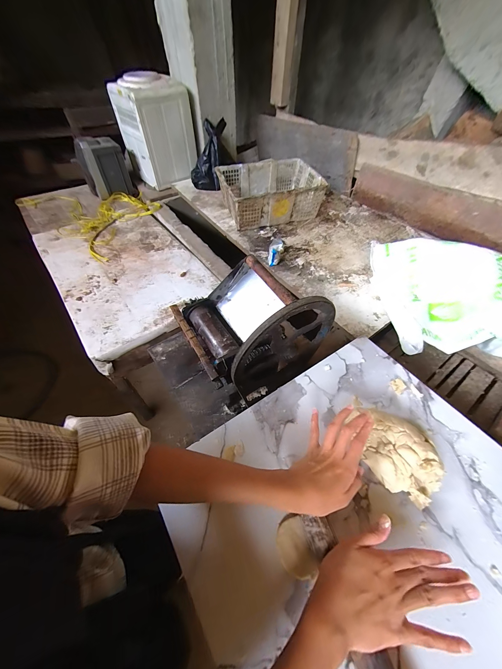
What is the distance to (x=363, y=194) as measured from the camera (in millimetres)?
1354

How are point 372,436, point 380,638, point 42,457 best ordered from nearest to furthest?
1. point 42,457
2. point 380,638
3. point 372,436

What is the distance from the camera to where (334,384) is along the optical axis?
47.2cm

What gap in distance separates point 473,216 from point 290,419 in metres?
1.28

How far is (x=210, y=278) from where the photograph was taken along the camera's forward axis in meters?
1.02

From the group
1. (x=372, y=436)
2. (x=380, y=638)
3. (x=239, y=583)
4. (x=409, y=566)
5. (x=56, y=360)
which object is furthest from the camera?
(x=56, y=360)

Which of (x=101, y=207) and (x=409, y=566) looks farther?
(x=101, y=207)

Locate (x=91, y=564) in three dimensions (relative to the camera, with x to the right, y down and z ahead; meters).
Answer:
(-0.218, 0.315, 0.332)

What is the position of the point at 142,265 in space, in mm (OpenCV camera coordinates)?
(-473, -302, 1062)

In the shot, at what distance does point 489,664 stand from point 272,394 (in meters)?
0.38

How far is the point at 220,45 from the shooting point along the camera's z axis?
119.4 cm

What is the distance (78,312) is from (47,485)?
2.847 feet

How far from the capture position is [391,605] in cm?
24.7

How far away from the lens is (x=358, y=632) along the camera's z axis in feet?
0.77

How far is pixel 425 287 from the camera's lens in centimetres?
80.7

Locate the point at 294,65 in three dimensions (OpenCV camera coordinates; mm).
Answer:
(252, -1549, 1396)

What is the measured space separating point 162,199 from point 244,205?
0.64m

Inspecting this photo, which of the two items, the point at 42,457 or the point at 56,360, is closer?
the point at 42,457

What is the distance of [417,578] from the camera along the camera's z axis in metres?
0.27

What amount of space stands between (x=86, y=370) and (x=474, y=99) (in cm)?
338.6

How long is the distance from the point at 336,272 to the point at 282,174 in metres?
0.74

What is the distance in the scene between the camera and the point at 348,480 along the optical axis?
1.017 feet

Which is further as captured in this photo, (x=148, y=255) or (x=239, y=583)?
(x=148, y=255)
